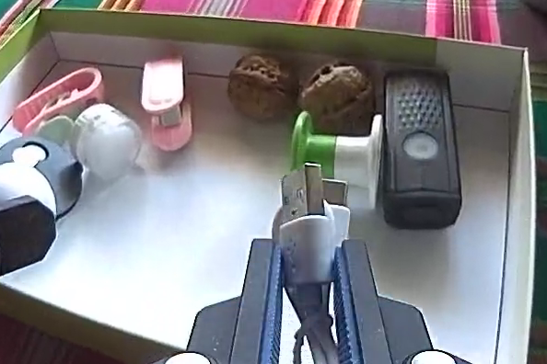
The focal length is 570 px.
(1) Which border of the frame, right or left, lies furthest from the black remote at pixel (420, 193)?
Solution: Left.
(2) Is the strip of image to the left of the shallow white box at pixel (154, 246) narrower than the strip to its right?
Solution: Yes.
